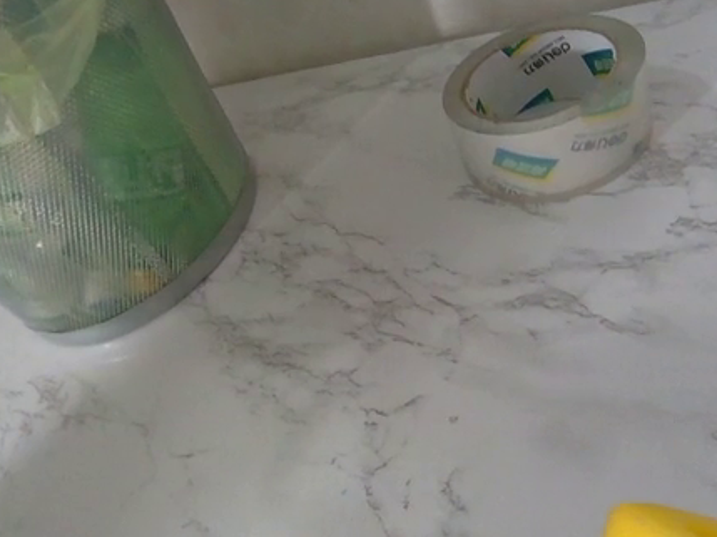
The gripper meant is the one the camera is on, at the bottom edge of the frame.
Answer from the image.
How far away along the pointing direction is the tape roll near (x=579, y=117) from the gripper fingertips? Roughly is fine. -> 0.25 m.
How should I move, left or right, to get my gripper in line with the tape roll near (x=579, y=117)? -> Right.
